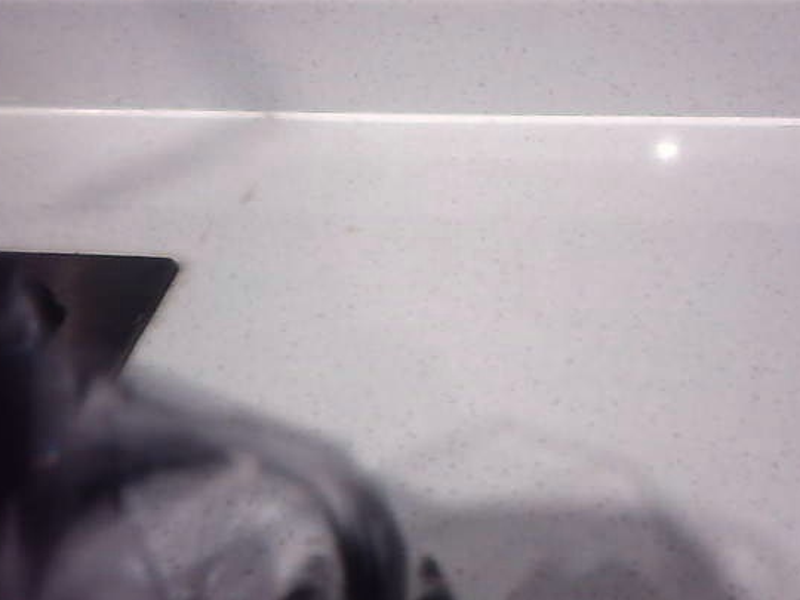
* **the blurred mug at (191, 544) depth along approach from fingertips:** 4 centimetres.
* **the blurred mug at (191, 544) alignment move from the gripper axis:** Left: 5 centimetres / down: 4 centimetres.
